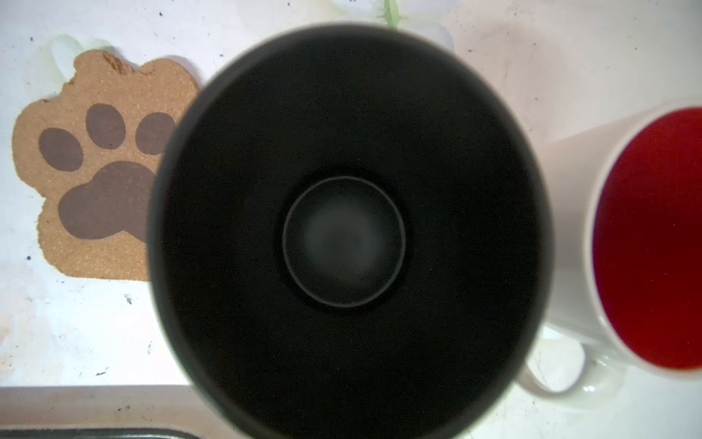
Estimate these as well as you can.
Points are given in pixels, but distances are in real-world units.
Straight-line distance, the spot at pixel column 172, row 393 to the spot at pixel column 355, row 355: 0.135 m.
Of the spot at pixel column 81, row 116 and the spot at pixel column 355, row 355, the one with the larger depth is the spot at pixel column 81, row 116.
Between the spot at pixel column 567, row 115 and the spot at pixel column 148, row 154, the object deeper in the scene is the spot at pixel column 567, row 115.
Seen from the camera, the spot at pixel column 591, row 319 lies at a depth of 0.078 m.
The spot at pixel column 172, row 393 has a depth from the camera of 0.152 m.
